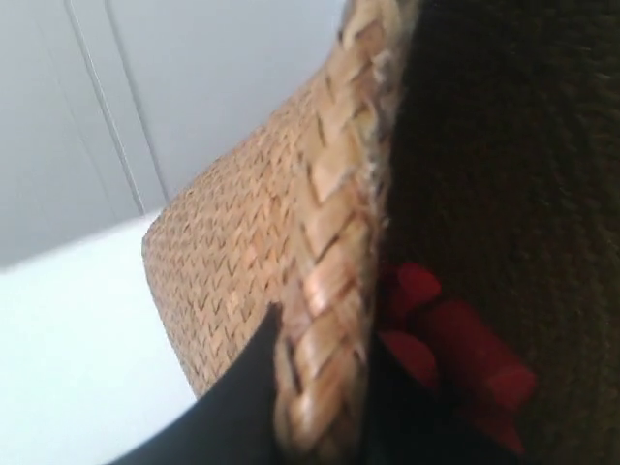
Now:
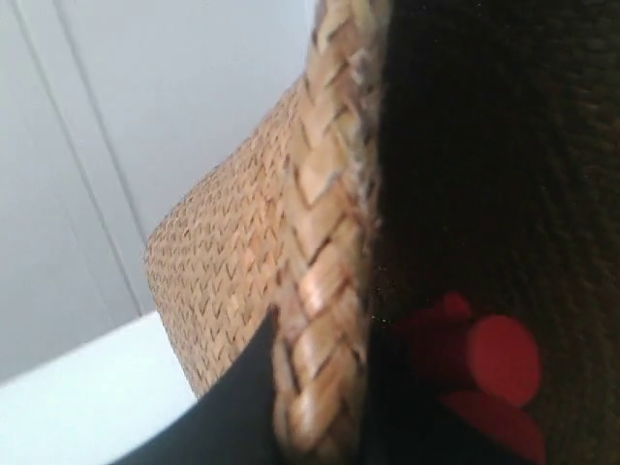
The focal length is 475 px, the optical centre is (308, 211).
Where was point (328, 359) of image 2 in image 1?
moved
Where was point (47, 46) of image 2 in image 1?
out of view
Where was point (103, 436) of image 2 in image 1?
[109, 335]
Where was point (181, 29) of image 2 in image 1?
out of view
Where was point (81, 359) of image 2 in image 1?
[86, 261]
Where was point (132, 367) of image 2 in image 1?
[138, 272]
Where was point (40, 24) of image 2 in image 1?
out of view
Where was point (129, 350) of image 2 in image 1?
[135, 255]
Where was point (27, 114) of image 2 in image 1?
out of view
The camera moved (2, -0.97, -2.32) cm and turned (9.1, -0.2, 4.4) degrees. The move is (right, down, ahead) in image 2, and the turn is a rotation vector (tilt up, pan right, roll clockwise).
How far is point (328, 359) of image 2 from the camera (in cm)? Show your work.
In image 1: it moved, so can't triangulate
Estimated depth ≈ 7.2 cm
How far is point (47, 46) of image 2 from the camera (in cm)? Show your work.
In image 1: out of view, so can't triangulate
Estimated depth ≈ 63.1 cm
